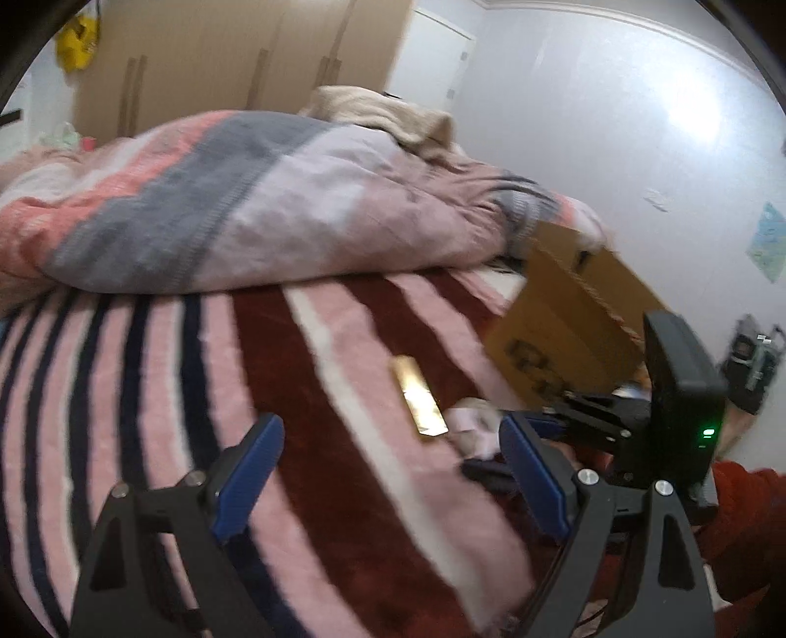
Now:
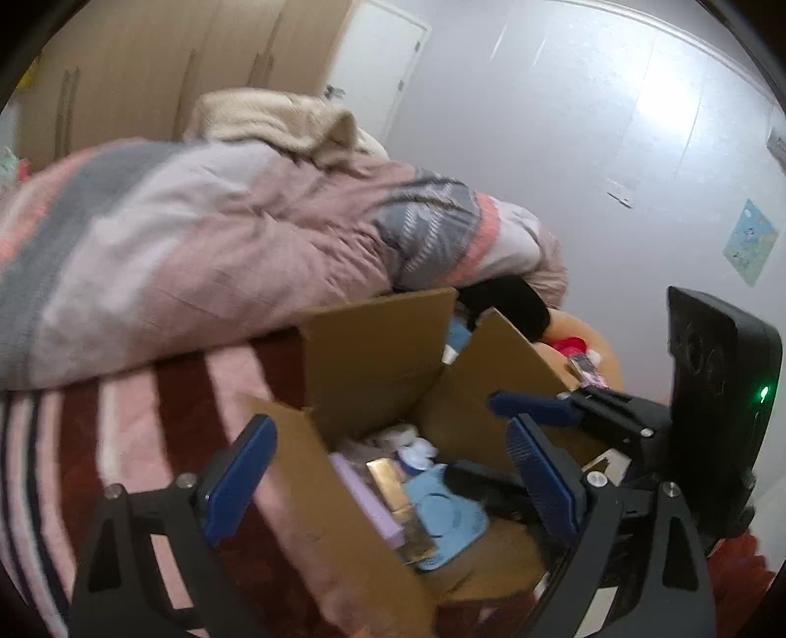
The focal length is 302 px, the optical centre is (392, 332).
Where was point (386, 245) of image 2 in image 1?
[505, 217]
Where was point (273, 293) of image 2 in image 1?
[442, 236]
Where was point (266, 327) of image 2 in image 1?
[432, 262]
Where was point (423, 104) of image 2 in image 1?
[473, 112]
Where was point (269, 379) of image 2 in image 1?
[445, 296]
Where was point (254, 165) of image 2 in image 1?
[390, 147]
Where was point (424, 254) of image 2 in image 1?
[530, 228]
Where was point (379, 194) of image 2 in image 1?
[485, 182]
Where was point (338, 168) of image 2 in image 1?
[437, 162]
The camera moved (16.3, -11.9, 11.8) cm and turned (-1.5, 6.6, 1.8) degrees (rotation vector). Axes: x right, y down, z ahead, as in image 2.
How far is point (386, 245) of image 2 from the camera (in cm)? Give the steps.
Same point in image 1: (505, 217)
Lens distortion: too large to triangulate
Estimated depth ≈ 43.8 cm
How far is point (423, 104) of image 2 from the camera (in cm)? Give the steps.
Same point in image 1: (473, 112)
Lens distortion: too large to triangulate
Estimated depth ≈ 206.6 cm
